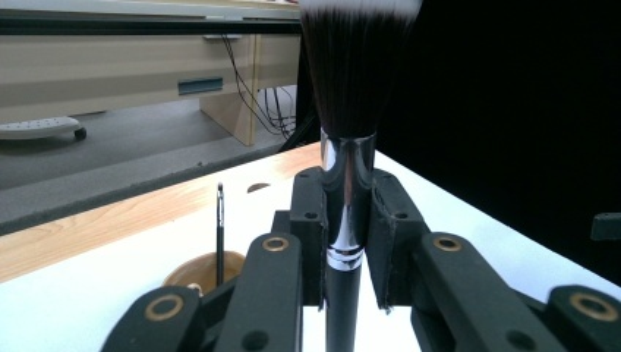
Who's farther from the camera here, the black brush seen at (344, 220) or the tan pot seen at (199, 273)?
The tan pot

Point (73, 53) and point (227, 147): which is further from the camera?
Point (227, 147)

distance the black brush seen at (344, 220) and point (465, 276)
1.5 inches

